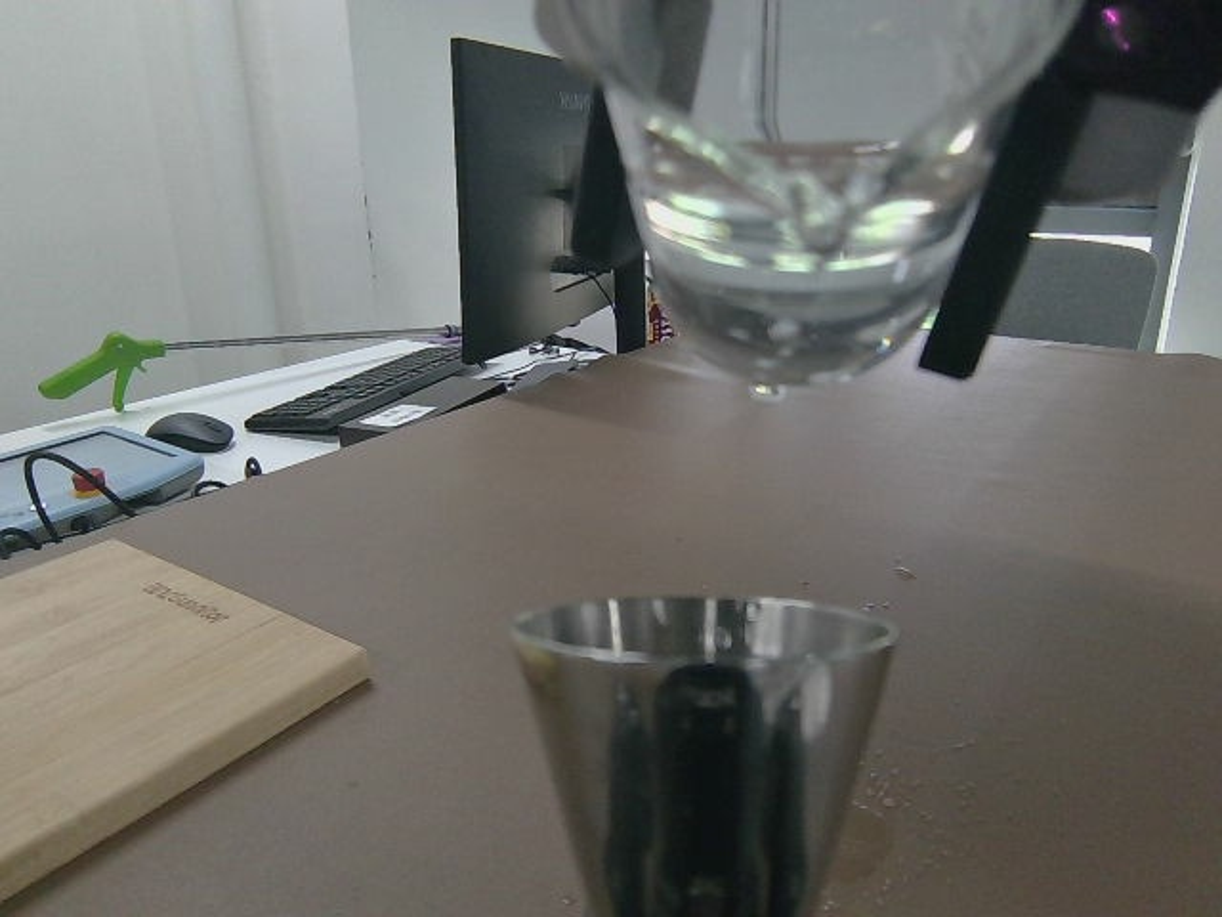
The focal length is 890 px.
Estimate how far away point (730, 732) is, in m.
0.108
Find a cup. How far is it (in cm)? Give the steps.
Location: (707, 721)
Edge pixels: (548, 757), (858, 757)
Apparent size = 858 - 548 = 310 px
Actual size ≈ 3.9 cm
Distance = focal length · actual size / apparent size = 890 · 3.9 / 310 = 11.2 cm
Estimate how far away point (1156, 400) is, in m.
0.886
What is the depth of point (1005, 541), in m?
0.579
